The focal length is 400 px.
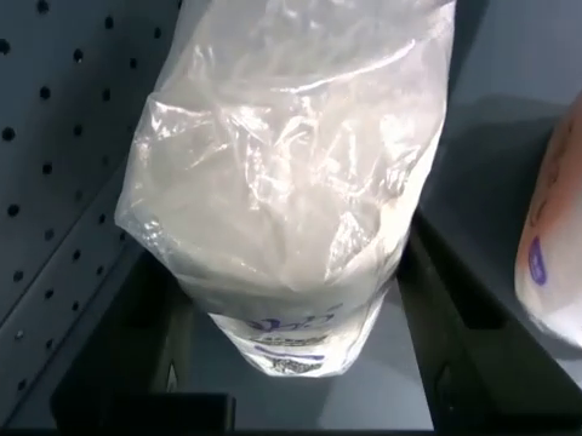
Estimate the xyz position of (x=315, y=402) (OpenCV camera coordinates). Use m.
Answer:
(0.012, 0.095, 0.204)

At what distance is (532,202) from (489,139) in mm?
62

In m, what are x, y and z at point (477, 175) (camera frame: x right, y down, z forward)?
(0.116, -0.027, 0.256)

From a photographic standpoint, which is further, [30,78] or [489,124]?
[489,124]

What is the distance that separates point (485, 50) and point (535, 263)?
0.19 metres

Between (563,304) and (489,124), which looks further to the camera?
(489,124)

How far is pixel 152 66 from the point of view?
0.761 ft

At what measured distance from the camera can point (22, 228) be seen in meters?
0.18

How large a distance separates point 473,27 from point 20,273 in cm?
35.9

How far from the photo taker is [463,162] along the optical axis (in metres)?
0.26

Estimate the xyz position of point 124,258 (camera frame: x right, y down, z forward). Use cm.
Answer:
(-10.7, 2.6, 24.6)

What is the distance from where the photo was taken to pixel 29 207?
0.18 m

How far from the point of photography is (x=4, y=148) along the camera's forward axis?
0.548 ft

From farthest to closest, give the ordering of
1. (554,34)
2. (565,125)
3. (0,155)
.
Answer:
(554,34) → (565,125) → (0,155)

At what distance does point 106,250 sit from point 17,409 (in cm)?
9.7

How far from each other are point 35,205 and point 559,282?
241 millimetres

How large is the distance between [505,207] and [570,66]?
0.439ft

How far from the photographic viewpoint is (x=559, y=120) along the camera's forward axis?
253mm

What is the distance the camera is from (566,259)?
16.7 centimetres

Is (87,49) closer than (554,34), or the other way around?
(87,49)

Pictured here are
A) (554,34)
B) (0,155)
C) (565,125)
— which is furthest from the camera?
(554,34)

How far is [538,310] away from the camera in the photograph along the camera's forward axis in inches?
7.55

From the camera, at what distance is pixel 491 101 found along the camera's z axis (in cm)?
28.5
